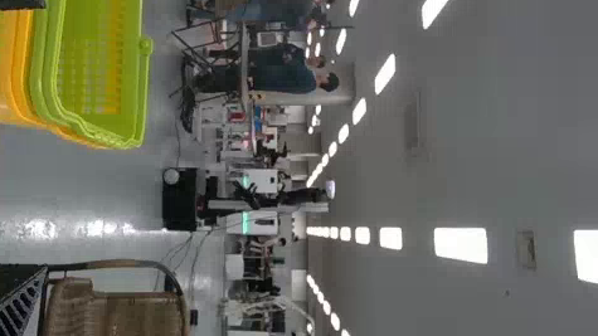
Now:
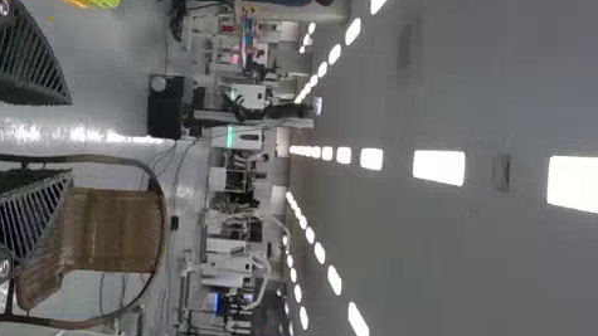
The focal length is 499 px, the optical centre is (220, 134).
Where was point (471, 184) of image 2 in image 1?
[496, 261]
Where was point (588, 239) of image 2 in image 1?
out of view
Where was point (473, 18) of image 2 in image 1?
[476, 95]
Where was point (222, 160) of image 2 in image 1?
[238, 247]
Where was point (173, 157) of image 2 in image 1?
[189, 249]
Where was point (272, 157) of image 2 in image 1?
[289, 241]
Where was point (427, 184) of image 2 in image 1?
[451, 263]
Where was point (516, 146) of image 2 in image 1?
[537, 221]
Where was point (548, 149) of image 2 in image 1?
[569, 223]
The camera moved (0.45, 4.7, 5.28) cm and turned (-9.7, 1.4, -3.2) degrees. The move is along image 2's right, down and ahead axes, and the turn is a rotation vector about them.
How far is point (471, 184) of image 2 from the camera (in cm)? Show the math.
Match in image 1: (496, 261)
Lens distortion: small
Corrected for the turn = (496, 261) rotated by (9.7, -1.4, 3.2) degrees = (467, 187)
Disparity in x = 467 − 471 = -4 px, too small to triangulate
Depth by eye ≈ 377.7 cm
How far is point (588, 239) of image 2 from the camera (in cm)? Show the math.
Match in image 1: out of view, so can't triangulate
Depth by eye ≈ 247.6 cm
